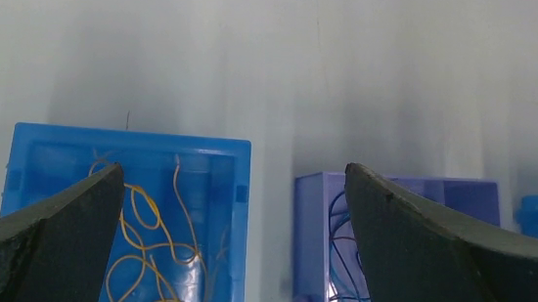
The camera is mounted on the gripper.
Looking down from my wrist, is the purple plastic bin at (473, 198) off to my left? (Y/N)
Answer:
N
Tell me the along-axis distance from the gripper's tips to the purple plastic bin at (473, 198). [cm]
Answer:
9.5 cm
